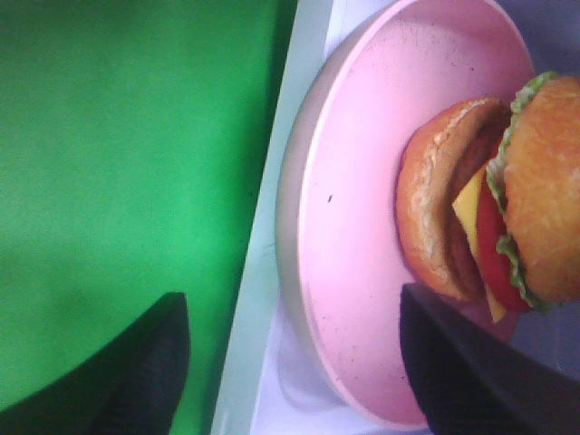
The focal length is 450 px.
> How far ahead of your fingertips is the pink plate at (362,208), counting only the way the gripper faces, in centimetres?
Estimated 10.7 centimeters.
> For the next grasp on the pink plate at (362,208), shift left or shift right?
I'd say right.
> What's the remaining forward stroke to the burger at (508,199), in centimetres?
Around 8.4 centimeters to go.
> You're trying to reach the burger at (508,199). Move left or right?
Right.
